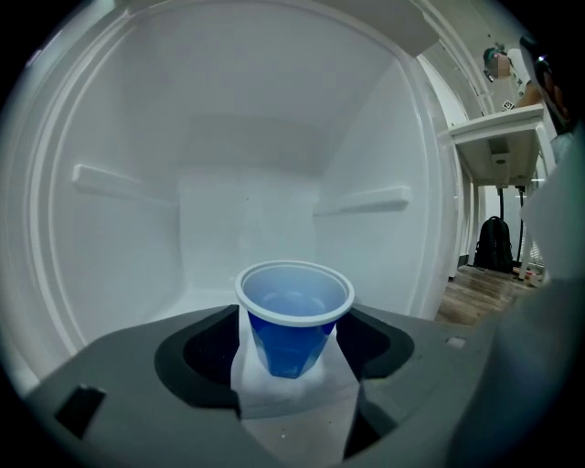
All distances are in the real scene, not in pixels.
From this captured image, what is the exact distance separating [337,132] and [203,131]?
0.617 ft

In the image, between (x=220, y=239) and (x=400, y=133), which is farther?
(x=220, y=239)

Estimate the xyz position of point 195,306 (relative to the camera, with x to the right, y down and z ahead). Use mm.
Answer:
(-126, 95, 147)

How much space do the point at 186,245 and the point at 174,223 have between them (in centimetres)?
3.5

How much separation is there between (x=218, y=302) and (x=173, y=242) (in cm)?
10.2

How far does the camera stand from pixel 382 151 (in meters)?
0.092

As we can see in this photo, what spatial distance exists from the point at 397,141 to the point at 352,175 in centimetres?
5.7

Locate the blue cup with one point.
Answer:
(294,315)

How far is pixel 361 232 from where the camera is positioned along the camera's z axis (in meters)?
0.119

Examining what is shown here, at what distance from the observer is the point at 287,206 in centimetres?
19.5

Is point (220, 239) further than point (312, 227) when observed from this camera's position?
No

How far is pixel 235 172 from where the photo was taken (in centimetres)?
17.3

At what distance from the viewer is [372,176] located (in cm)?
10.5

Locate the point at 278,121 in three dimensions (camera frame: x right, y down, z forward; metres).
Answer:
(-0.020, -0.170, 0.172)

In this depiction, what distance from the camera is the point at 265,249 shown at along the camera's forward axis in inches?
7.68

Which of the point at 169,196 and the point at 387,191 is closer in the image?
the point at 387,191

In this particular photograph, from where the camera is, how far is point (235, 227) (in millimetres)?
182

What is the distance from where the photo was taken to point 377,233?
3.97 inches
